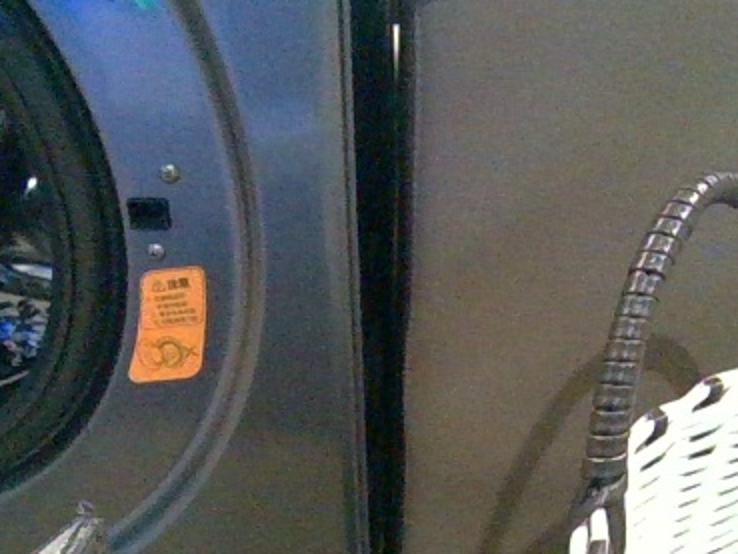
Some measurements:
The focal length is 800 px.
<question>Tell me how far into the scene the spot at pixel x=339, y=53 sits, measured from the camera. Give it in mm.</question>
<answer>The spot at pixel x=339, y=53 sits about 318 mm away.</answer>
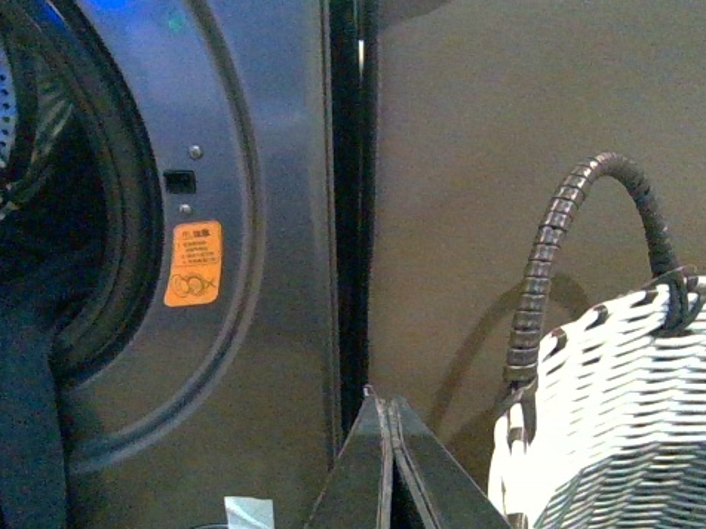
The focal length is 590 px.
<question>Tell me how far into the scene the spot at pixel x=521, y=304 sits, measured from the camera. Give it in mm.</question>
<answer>The spot at pixel x=521, y=304 sits about 234 mm away.</answer>
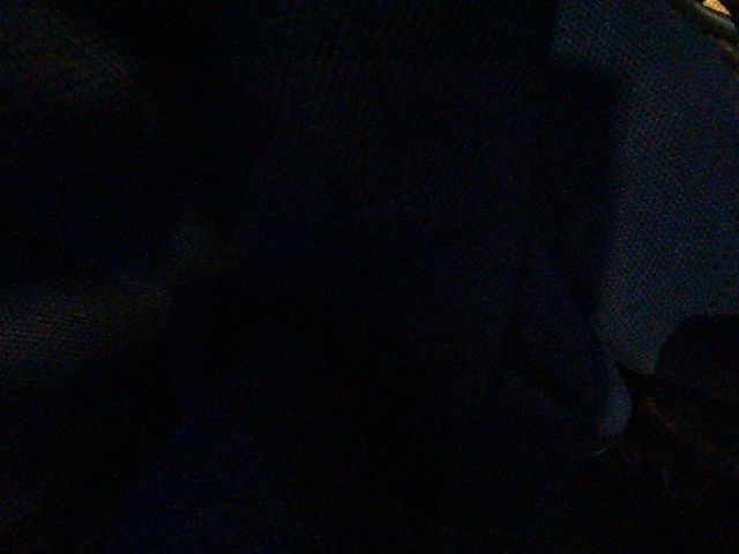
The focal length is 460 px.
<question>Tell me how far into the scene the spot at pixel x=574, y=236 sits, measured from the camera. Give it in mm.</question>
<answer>The spot at pixel x=574, y=236 sits about 63 mm away.</answer>
